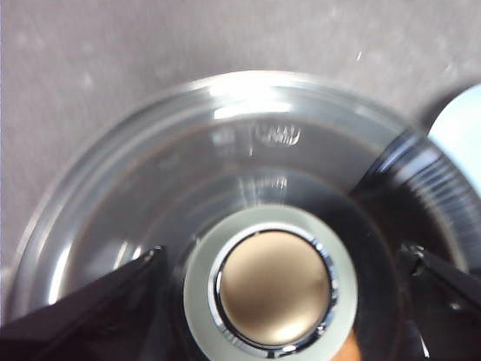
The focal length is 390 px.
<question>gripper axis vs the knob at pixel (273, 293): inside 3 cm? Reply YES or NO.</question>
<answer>YES</answer>
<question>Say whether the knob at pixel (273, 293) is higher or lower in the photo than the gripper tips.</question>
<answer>lower</answer>
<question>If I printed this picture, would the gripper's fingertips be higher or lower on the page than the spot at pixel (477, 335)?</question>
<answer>higher</answer>
